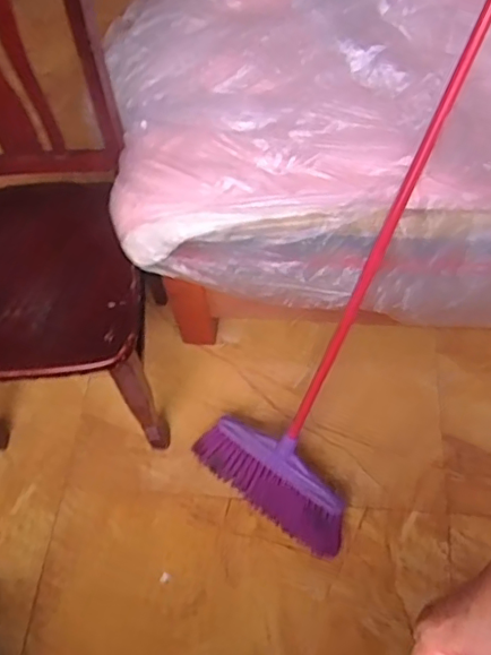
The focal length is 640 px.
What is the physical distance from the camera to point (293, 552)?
1219 millimetres

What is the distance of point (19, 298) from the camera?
3.539 ft

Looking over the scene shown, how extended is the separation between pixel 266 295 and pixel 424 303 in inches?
10.31

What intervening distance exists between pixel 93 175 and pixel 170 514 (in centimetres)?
66.3

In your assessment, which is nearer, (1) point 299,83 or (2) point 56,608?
(1) point 299,83

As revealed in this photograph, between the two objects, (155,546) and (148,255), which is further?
(155,546)

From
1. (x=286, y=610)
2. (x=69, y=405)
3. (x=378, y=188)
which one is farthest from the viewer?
(x=69, y=405)

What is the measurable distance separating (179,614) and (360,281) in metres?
0.684

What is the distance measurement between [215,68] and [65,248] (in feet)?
1.308

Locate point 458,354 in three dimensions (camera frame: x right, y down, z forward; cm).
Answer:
(45.9, 5.8, 136.1)

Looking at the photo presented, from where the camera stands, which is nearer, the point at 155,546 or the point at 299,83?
the point at 299,83

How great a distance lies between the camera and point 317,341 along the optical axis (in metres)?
1.405

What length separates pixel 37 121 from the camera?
106.0 cm

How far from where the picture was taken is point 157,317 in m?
1.419

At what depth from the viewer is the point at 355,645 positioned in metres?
1.154

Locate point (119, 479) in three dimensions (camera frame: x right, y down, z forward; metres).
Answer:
(-0.253, 0.304, 1.307)

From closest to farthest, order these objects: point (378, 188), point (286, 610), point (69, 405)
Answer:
point (378, 188), point (286, 610), point (69, 405)

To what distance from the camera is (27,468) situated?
1328 millimetres

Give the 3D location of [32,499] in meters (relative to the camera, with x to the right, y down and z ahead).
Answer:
(-0.420, 0.338, 1.289)

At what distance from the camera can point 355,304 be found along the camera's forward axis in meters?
1.045

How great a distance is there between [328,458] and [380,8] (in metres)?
0.835

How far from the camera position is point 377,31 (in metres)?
0.961

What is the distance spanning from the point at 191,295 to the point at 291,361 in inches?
10.57
